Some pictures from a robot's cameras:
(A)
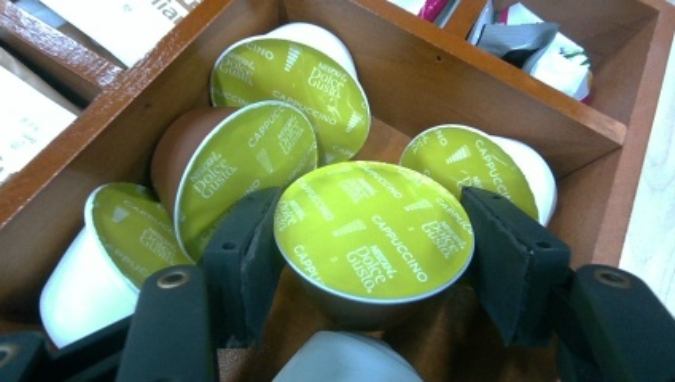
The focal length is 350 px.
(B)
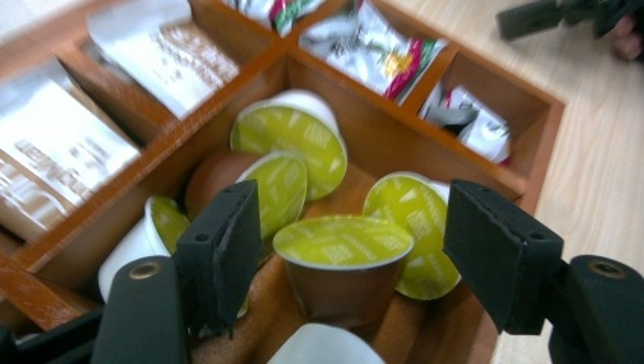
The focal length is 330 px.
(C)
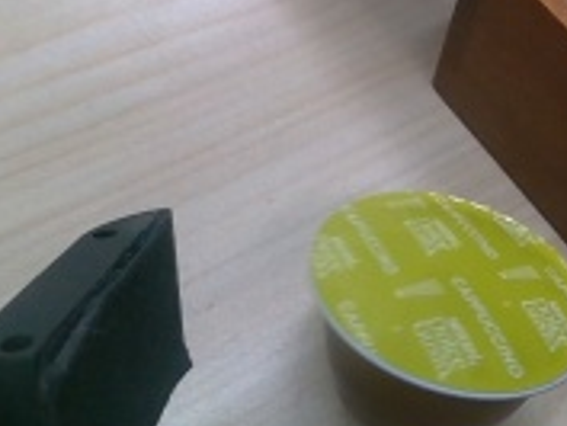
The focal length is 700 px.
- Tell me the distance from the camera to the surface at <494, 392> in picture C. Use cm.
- Approx. 11.1 centimeters.
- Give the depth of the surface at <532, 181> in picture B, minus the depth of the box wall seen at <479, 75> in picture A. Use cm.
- 3.2 centimeters.
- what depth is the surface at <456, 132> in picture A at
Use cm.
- Approx. 10.2 centimeters.
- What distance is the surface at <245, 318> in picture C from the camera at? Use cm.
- Approx. 15.7 centimeters.
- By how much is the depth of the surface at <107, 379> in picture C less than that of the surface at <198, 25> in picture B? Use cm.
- 8.4 centimeters.
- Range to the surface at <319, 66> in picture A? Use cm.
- Approx. 9.9 centimeters.
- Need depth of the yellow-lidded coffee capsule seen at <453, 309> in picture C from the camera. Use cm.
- Approx. 12.2 centimeters.
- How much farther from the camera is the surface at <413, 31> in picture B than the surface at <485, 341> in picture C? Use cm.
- 5.7 centimeters.
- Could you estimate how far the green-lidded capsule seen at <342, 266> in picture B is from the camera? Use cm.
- Approx. 10.4 centimeters.
